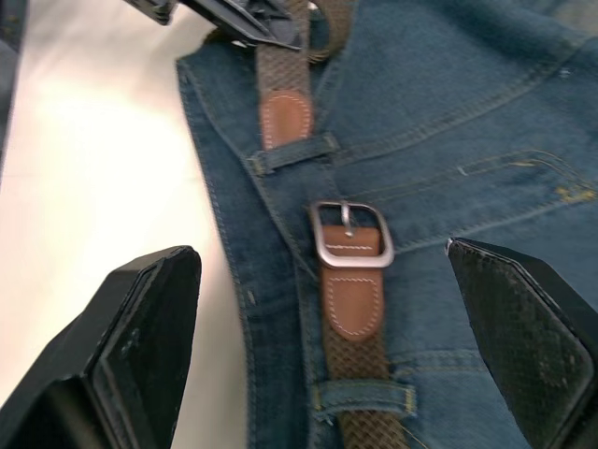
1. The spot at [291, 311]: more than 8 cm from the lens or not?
Yes.
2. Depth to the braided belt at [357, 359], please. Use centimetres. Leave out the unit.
17.0
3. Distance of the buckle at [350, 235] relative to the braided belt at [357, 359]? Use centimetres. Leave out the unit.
6.0
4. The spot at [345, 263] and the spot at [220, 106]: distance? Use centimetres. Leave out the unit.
13.1
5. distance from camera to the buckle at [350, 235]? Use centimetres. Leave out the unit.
18.8
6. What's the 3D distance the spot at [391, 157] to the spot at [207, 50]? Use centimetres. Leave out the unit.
13.9
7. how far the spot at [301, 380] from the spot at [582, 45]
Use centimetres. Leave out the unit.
26.6
